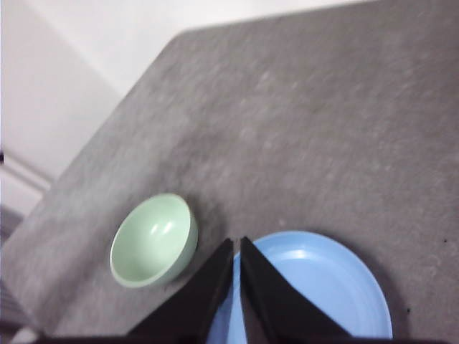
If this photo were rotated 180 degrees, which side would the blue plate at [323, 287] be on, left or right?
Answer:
left
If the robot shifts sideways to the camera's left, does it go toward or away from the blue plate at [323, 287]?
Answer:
away from
